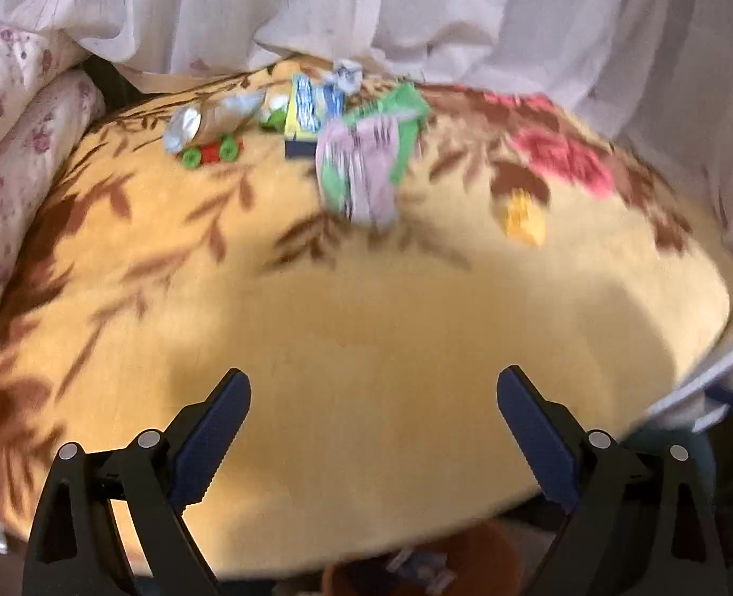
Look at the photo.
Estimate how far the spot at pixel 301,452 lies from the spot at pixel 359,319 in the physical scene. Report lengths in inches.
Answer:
Close to 3.3 in.
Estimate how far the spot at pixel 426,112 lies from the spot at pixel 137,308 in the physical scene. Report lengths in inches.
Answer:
Close to 11.3 in.
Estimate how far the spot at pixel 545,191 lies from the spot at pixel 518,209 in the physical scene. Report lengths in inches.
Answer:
Close to 4.6 in.
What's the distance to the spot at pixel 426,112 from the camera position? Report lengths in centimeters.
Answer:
The spot at pixel 426,112 sits about 26.5 cm away.
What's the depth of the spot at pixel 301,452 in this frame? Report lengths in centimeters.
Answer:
Roughly 14.5 cm.
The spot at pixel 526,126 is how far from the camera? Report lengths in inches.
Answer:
About 17.9 in from the camera.
